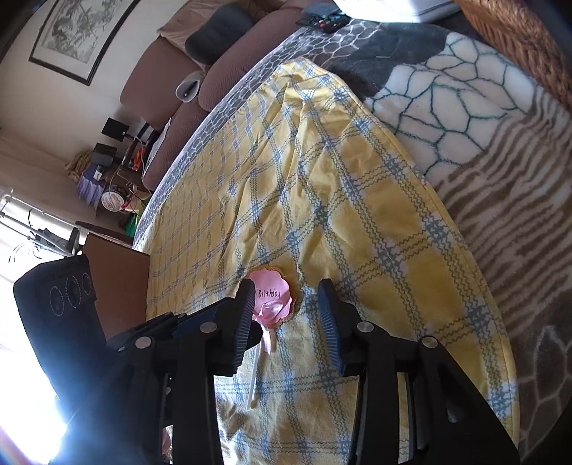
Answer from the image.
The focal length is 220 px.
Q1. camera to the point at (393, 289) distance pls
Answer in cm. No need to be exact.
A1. 9 cm

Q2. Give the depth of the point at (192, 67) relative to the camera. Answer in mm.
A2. 1112 mm

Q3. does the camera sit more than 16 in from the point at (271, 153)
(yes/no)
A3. no

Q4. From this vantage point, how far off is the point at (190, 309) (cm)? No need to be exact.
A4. 22 cm

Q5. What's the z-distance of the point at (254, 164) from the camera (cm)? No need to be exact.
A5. 22 cm

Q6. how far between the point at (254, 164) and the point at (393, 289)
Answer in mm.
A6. 180 mm

